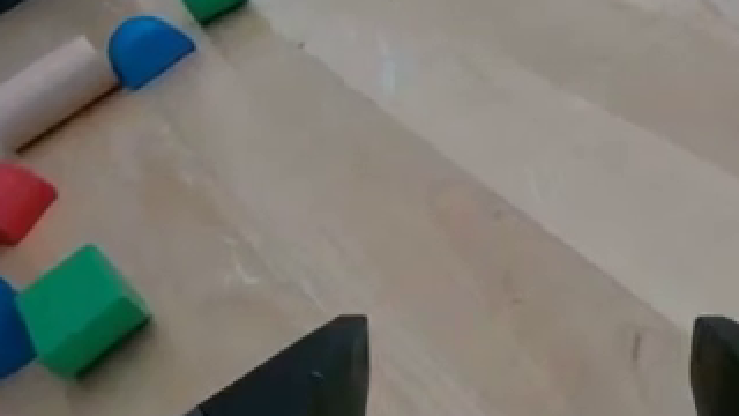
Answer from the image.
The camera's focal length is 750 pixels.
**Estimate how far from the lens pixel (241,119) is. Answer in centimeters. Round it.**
33 centimeters.

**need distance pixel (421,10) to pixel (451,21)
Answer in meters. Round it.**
0.02 meters.

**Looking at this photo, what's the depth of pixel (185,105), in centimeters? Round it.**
35 centimeters.

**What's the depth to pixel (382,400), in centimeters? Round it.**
19 centimeters.

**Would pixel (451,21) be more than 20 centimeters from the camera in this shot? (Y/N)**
Y.

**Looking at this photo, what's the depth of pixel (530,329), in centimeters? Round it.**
19 centimeters.

